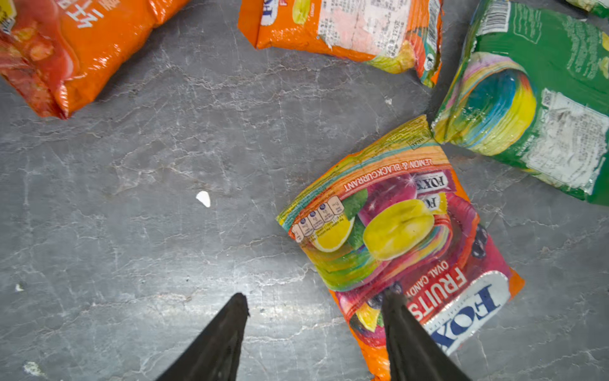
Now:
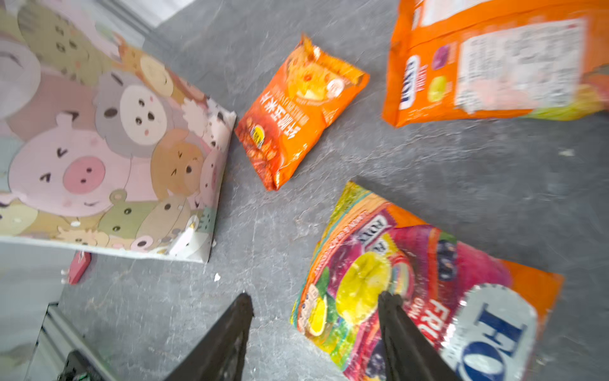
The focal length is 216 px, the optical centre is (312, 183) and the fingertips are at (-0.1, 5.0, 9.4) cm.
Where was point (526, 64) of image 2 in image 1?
[375, 6]
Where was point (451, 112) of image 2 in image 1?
[314, 42]
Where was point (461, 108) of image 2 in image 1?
[322, 38]
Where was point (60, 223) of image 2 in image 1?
out of view
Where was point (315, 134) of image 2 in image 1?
[136, 32]
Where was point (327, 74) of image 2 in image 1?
out of view
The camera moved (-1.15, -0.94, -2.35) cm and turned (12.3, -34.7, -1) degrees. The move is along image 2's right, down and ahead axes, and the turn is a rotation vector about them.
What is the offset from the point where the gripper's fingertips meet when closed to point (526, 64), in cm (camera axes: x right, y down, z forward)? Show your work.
In image 1: (375, 6)
Lens distortion: small
Without the rotation = (375, 6) rotated by (-12.3, 34.7, 1) degrees = (548, 17)
Parallax in y = 17 - 64 = -47 px
Pixels from centre = 17 - 183 = -166 px
Depth = (focal length × move down - pixels from centre × move ahead) / parallax = (216 × (-0.94) - (-166) × (-2.35)) / (-47) = (-203.04 - 390.1) / (-47) = -593.14 / (-47) = 12.6 cm
Right of the camera ≈ 12.5 cm
Down from the camera ≈ -6.5 cm
From the fingertips = (right, down, depth) - fingertips = (12.5, -6.5, 12.6) - (-0.1, 5.0, 9.4) = (12.6, -11.5, 3.2) cm
Would closing now pinch that exact spot? no
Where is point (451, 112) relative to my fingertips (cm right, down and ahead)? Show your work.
In image 1: (314, 42)
Lens distortion: small, but non-square pixels can throw off triangulation
Estimated depth ≈ 16.1 cm
Right of the camera ≈ 10.4 cm
Down from the camera ≈ -4.9 cm
From the fingertips = (right, down, depth) - fingertips = (10.4, -4.9, 16.1) - (-0.1, 5.0, 9.4) = (10.5, -9.9, 6.7) cm
Would closing now pinch that exact spot? no
